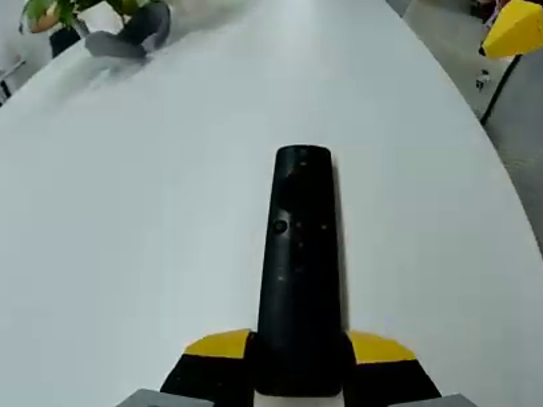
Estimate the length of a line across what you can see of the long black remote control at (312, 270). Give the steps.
True size ~ 3.5 cm
Edge pixels: (263, 270), (339, 270)
Size in pixels = 339 - 263 = 76 px
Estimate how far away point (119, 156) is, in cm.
21.9
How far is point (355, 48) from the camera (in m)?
0.338
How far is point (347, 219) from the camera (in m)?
0.169
